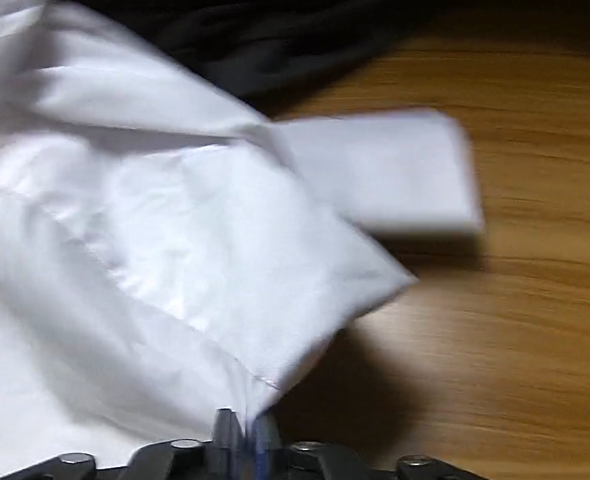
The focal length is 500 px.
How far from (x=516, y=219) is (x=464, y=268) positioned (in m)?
0.044

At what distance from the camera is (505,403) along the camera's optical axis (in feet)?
0.674

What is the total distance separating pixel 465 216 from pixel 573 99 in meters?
0.144

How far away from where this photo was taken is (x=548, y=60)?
31.8 centimetres

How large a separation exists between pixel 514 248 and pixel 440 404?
0.090 m

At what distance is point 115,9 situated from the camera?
0.361 meters

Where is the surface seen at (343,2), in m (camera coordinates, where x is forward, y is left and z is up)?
(0.361, -0.040, 0.183)

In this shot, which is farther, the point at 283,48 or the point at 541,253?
the point at 283,48

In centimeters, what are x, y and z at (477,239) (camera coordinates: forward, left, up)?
(25.5, -9.6, 0.2)

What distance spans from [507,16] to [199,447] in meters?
0.387

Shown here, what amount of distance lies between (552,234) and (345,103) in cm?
15.7

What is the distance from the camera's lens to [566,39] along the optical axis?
1.070 feet

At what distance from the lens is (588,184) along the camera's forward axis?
25.6 cm

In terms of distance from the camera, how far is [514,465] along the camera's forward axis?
0.620 ft

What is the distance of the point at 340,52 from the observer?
0.360 metres

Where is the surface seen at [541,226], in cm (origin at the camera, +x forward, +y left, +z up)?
(25.0, -13.2, 1.1)

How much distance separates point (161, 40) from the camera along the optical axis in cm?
36.0

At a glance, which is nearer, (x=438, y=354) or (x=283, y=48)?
(x=438, y=354)

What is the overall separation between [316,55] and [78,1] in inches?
7.87

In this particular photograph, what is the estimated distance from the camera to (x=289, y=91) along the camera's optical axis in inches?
13.91
